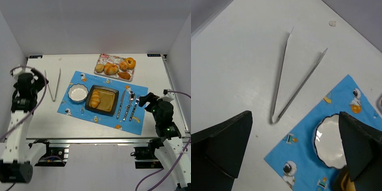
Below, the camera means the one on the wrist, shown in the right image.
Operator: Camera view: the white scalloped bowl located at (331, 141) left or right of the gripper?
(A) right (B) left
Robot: A
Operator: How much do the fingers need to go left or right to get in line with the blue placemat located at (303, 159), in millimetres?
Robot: Right by 13mm.
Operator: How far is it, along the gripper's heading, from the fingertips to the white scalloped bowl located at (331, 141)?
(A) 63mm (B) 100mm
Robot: B
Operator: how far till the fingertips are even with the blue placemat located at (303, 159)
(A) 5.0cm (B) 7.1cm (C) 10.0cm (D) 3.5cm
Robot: A
